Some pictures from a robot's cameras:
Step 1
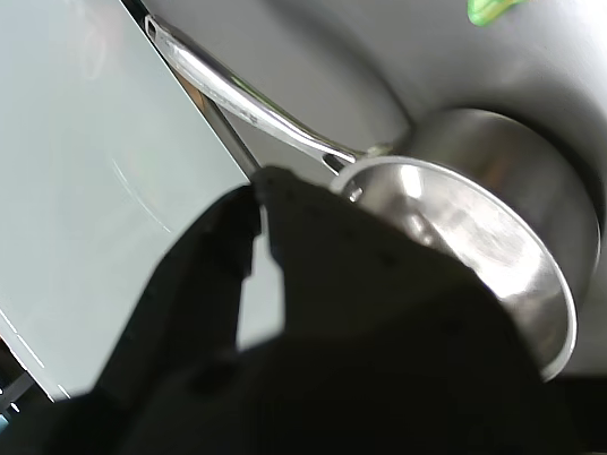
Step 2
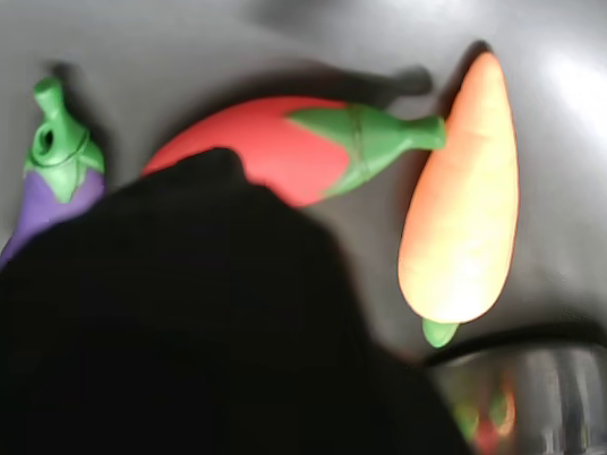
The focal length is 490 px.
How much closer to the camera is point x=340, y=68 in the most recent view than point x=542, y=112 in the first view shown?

13 centimetres

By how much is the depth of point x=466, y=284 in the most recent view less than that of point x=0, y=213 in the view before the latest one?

31 centimetres

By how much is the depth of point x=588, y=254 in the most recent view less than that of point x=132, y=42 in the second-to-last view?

35 centimetres

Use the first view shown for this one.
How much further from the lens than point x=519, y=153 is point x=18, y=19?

21 centimetres

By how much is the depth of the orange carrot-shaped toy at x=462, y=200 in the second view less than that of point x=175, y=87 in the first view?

45 centimetres

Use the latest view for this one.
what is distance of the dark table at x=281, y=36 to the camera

16 centimetres

